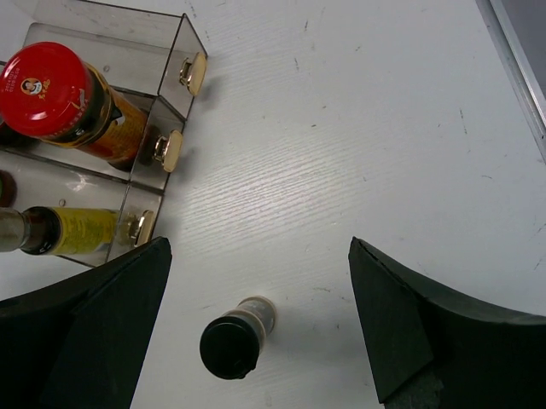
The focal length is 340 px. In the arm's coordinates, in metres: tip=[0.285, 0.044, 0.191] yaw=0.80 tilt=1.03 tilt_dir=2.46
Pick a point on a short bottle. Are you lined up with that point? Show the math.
Short bottle: at (234, 338)
Where the gripper would land, going straight down: (292, 252)
Gap right in the image ≈ -0.031 m
Gap up in the image ≈ -0.059 m
Image right, in the arm's axes = (cos(yaw), sin(yaw)) = (cos(0.80), sin(0.80)) = (0.697, 0.717)
Image up, in the arm's axes = (-sin(yaw), cos(yaw)) = (-0.717, 0.697)
Move = gap right × image right + gap up × image up = -0.031 × (0.697, 0.717) + (-0.059) × (-0.717, 0.697) = (0.021, -0.063) m
Target = tip + move = (0.285, 0.044) + (0.021, -0.063) = (0.306, -0.019) m
Length of the move = √(0.021² + (-0.063)²) = 0.066 m
Lined up (within 0.02 m)? 0.066 ≥ 0.02, so no
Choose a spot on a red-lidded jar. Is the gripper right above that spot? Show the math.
Red-lidded jar: at (57, 101)
Where the gripper would land, going straight down: (292, 252)
Gap right in the image ≈ -0.142 m
Gap up in the image ≈ 0.093 m
Image right, in the arm's axes = (cos(yaw), sin(yaw)) = (cos(0.80), sin(0.80)) = (0.697, 0.717)
Image up, in the arm's axes = (-sin(yaw), cos(yaw)) = (-0.717, 0.697)
Move = gap right × image right + gap up × image up = -0.142 × (0.697, 0.717) + 0.093 × (-0.717, 0.697) = (-0.166, -0.037) m
Target = tip + move = (0.285, 0.044) + (-0.166, -0.037) = (0.119, 0.007) m
Length of the move = √((-0.166)² + (-0.037)²) = 0.170 m
Lined up (within 0.02 m)? 0.170 ≥ 0.02, so no
